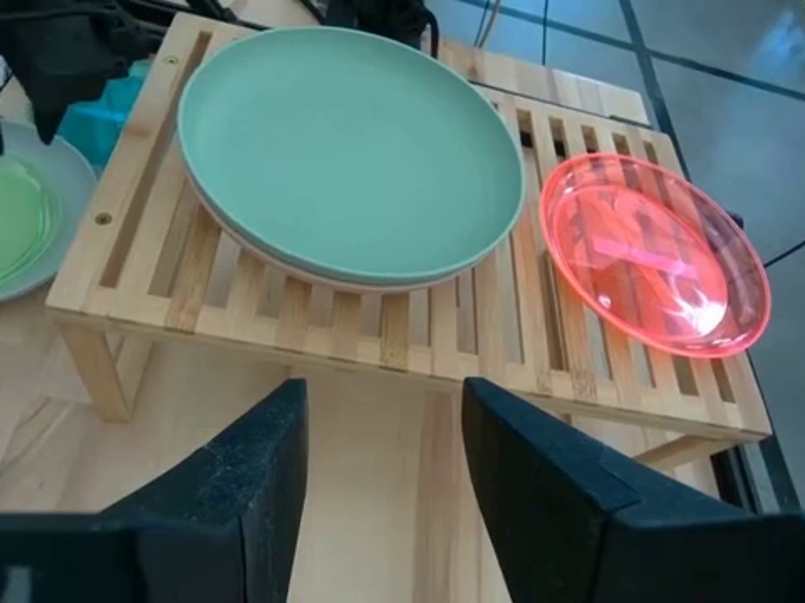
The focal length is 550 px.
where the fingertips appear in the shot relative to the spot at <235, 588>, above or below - Above.
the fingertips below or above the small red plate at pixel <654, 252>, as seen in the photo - Below.
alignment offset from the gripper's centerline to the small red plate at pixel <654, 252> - Right 7.4 inches, down 1.3 inches.
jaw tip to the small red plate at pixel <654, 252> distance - 12.0 inches.
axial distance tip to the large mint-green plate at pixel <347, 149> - 8.1 inches.
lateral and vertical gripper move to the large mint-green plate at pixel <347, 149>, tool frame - Left 0.2 inches, up 1.2 inches.
